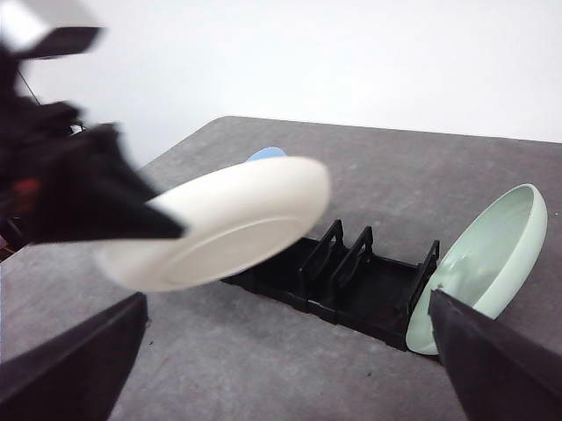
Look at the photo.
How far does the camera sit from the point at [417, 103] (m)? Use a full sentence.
Seen from the camera, the point at [417, 103] lies at a depth of 0.790 m.

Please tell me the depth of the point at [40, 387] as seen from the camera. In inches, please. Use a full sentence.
From the lens, the point at [40, 387] is about 2.8 in away.

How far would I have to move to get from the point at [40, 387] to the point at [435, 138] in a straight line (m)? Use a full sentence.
The direct distance between the point at [40, 387] and the point at [435, 138] works out to 0.809 m.

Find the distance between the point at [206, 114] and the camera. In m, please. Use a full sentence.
Seen from the camera, the point at [206, 114] lies at a depth of 1.217 m.

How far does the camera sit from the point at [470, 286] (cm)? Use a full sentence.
Seen from the camera, the point at [470, 286] lies at a depth of 43.9 cm.

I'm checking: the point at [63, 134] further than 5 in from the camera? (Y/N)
Y.

